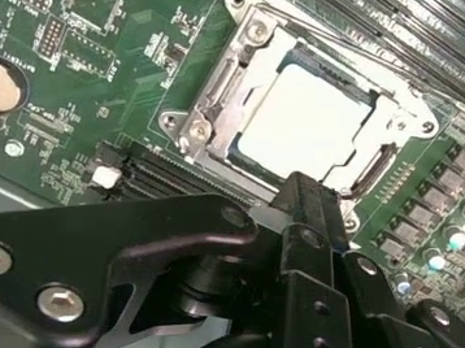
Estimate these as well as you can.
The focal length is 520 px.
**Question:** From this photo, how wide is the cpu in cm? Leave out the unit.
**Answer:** 4.5

